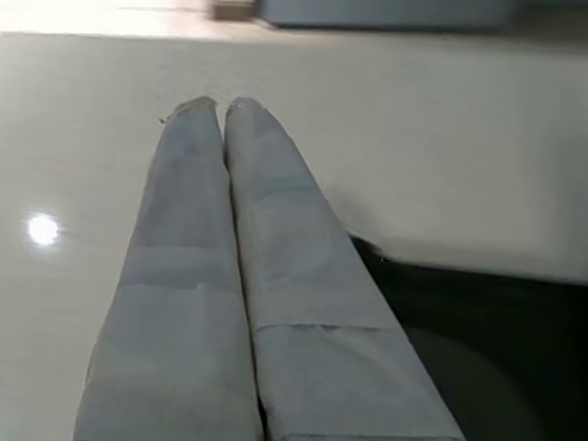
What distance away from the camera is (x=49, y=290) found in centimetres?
51.9

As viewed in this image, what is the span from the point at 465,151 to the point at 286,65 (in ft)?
0.553

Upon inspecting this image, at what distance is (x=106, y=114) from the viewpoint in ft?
2.067

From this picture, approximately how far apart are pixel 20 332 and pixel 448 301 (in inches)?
11.10

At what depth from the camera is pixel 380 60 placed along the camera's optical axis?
0.682 meters

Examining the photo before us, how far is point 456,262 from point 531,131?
0.149m

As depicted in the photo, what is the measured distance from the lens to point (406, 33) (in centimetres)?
211.8

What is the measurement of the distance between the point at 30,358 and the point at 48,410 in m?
0.040

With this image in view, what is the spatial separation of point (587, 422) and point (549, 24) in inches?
71.55

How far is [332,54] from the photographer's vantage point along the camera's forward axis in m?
0.684

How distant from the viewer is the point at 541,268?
55.4 centimetres

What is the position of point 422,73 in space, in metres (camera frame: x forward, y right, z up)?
(0.677, 0.106, 0.127)

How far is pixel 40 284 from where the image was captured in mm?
523

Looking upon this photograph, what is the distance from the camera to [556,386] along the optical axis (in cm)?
49.5

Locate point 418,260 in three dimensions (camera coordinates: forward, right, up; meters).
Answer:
(0.552, 0.082, -0.026)

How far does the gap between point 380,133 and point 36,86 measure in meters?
0.297

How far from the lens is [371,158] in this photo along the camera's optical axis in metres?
0.613

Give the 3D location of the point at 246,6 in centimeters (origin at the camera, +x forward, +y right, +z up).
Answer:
(209.5, -13.3, 59.0)
